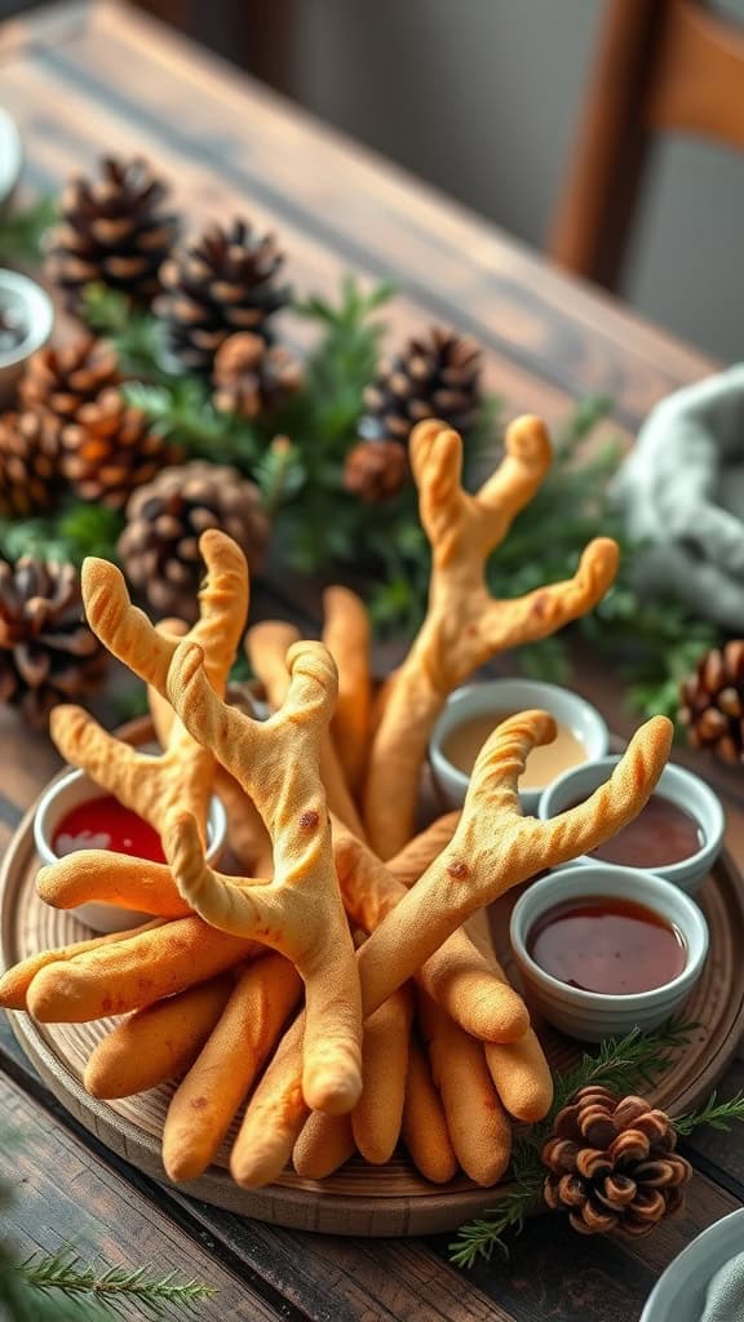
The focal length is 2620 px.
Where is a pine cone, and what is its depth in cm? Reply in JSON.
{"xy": [181, 531], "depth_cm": 109.6}
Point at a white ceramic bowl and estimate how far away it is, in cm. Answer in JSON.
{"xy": [599, 1005], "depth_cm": 92.0}
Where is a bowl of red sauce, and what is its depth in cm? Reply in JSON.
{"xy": [607, 949], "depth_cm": 95.0}
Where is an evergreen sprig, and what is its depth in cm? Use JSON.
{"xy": [526, 1158], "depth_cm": 89.8}
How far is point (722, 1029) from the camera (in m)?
0.96
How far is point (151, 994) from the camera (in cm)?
90.3
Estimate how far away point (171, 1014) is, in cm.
90.9
